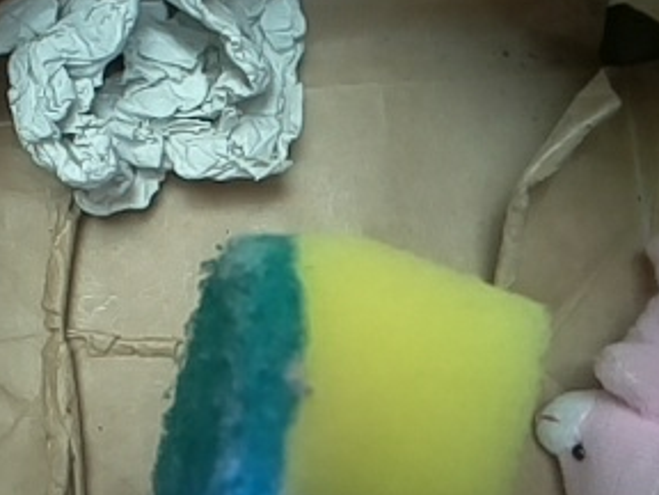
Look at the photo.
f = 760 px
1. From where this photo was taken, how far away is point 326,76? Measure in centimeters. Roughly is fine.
20cm
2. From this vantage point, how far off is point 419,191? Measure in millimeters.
205mm
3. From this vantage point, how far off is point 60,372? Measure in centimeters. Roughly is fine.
18cm
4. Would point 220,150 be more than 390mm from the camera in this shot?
no
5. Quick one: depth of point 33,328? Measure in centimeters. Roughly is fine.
18cm
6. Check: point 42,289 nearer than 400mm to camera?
yes
